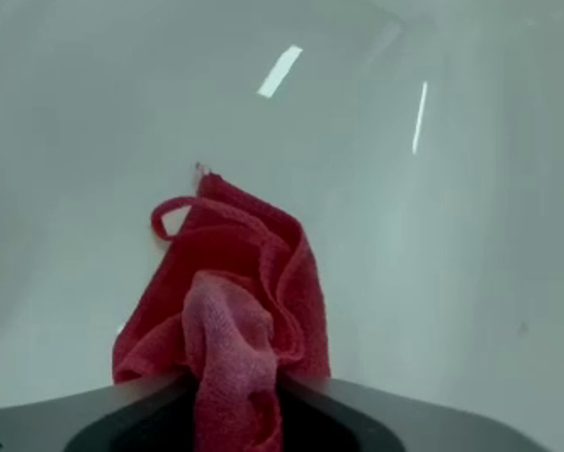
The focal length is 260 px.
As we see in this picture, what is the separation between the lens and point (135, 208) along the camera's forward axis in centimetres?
12.0

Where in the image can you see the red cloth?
(225, 301)

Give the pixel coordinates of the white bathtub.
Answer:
[520, 146]

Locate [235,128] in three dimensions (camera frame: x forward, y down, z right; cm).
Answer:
(14.3, -5.7, -2.6)

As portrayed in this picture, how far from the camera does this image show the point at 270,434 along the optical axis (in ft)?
0.24

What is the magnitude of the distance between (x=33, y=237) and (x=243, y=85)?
15.1cm

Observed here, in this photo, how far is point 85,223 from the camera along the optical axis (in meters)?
0.11

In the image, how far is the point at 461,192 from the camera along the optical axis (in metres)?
0.14

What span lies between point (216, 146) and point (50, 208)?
9.9 cm

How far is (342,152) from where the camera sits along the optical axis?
0.15 m

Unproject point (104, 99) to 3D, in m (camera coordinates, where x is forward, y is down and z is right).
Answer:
(0.121, -0.077, -0.101)

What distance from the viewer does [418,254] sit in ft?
0.43

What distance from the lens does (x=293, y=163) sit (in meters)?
0.15

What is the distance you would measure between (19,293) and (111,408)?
0.324 feet

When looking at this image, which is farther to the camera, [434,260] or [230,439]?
[434,260]

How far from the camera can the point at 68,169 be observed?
0.362 feet

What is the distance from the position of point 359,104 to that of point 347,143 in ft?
0.11

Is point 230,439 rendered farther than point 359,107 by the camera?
No

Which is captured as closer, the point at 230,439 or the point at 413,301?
the point at 230,439
